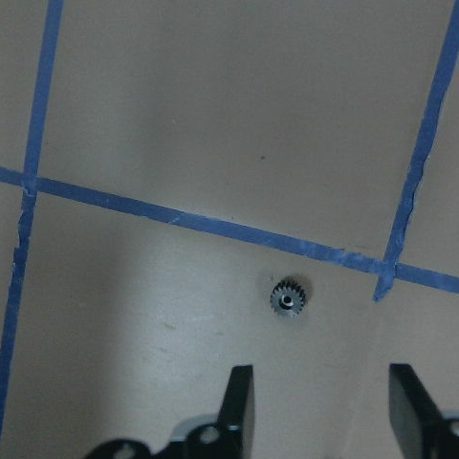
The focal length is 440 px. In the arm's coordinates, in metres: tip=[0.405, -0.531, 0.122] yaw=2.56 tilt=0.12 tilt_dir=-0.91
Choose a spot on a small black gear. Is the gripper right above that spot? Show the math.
Small black gear: pixel (289, 296)
Where the gripper would land: (329, 309)
Error right in the picture ≈ -0.025 m
Error up in the picture ≈ 0.010 m
Picture right, in the arm's axes = (cos(yaw), sin(yaw)) = (cos(2.56), sin(2.56)) = (-0.836, 0.549)
Picture up, in the arm's axes = (-sin(yaw), cos(yaw)) = (-0.549, -0.836)
Move = error right · picture right + error up · picture up = -0.025 · (-0.836, 0.549) + 0.010 · (-0.549, -0.836) = (0.015, -0.022) m
Target = tip + move = (0.405, -0.531) + (0.015, -0.022) = (0.420, -0.553) m
Distance to move = √(0.015² + (-0.022)²) = 0.027 m
Lined up (within 0.02 m)? 0.027 ≥ 0.02, so no
